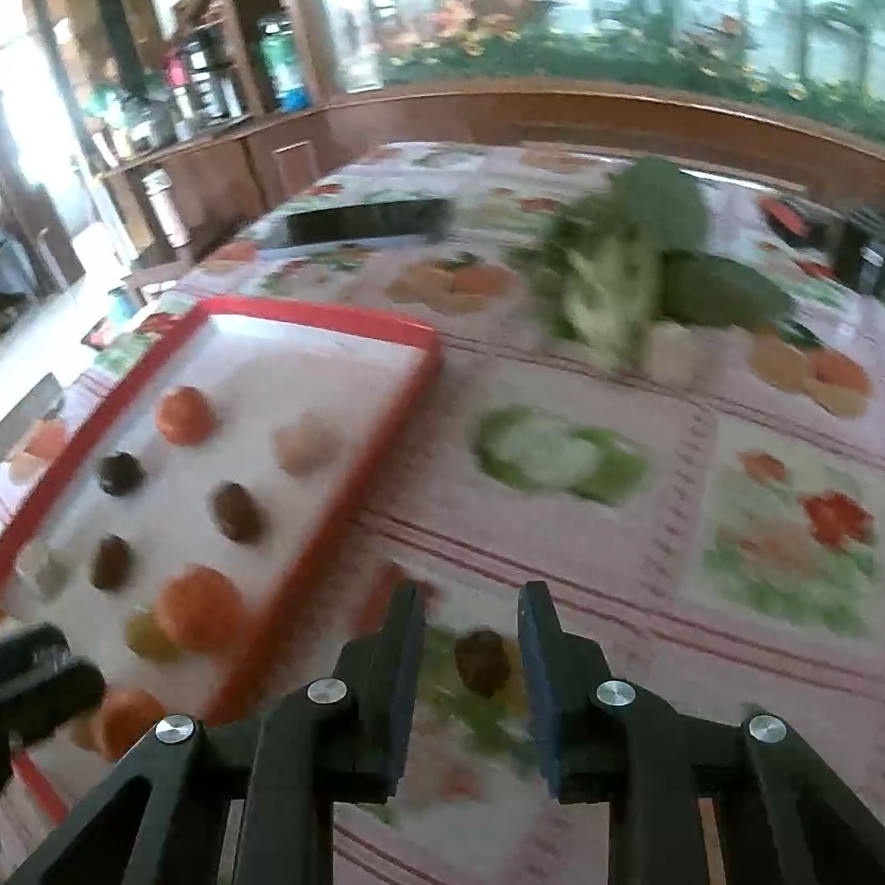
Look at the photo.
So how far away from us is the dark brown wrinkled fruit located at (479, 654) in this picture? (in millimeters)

Roughly 177 mm

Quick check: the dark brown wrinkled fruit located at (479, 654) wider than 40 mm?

No

